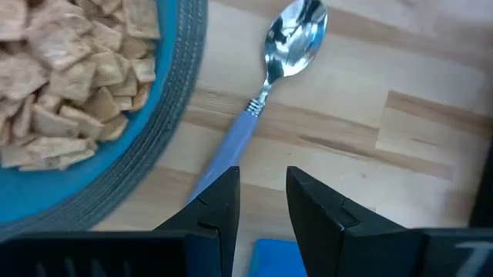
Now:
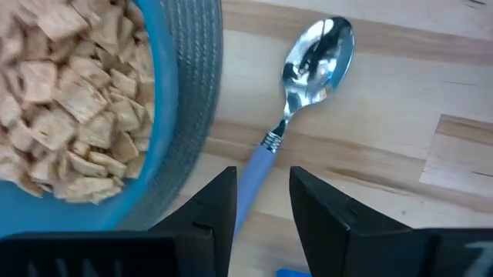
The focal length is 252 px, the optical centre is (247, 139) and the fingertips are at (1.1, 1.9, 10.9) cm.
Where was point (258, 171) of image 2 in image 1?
[238, 141]
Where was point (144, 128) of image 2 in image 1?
[126, 85]
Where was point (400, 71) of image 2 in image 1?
[358, 52]
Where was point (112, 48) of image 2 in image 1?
out of view
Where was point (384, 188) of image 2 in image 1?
[348, 155]
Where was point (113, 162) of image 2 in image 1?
[89, 120]
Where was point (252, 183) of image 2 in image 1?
[232, 153]
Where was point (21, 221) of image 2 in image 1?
out of view
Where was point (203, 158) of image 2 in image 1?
[182, 126]
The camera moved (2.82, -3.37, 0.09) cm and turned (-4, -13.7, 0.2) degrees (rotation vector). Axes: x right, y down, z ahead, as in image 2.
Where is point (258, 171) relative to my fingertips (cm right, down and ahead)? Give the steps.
Same point in image 1: (238, 141)
Lens distortion: small
Without the rotation = (238, 141) rotated by (4, 13.7, -0.2) degrees = (299, 123)
Shift in y = 123 - 171 = -48 px
Pixels from centre = 123 - 139 = -16 px
Depth = (focal length * move down - pixels from centre * move ahead) / shift = (252 * (-3.37) - (-16) * 0.09) / (-48) = (-849.24 - (-1.44)) / (-48) = -847.8 / (-48) = 17.7 cm
Right of the camera = (x - centre x) * depth / focal length = (258 - 247) * 17.7 / 252 = 0.8 cm
Down from the camera = (y - centre y) * depth / focal length = (171 - 139) * 17.7 / 252 = 2.2 cm
Offset = (right, down, depth) - fingertips = (0.8, 2.2, 17.7) - (1.1, 1.9, 10.9) = (-0.3, 0.3, 6.8) cm
If I closed now, would that point be between the fingertips? no
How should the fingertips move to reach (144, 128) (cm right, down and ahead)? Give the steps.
Same point in image 1: (126, 85)
Lens distortion: small
Without the rotation = (126, 85) rotated by (4, 13.7, -0.2) degrees = (192, 72)
Shift in y = 72 - 128 = -56 px
Pixels from centre = 72 - 139 = -67 px
Depth = (focal length * move down - pixels from centre * move ahead) / shift = (252 * (-3.37) - (-67) * 0.09) / (-56) = (-849.24 - (-6.03)) / (-56) = -843.21 / (-56) = 15.1 cm
Right of the camera = (x - centre x) * depth / focal length = (144 - 247) * 15.1 / 252 = -6.2 cm
Down from the camera = (y - centre y) * depth / focal length = (128 - 139) * 15.1 / 252 = -0.7 cm
Offset = (right, down, depth) - fingertips = (-6.2, -0.7, 15.1) - (1.1, 1.9, 10.9) = (-7.3, -2.6, 4.2) cm
If I closed now, would that point be between the fingertips? no
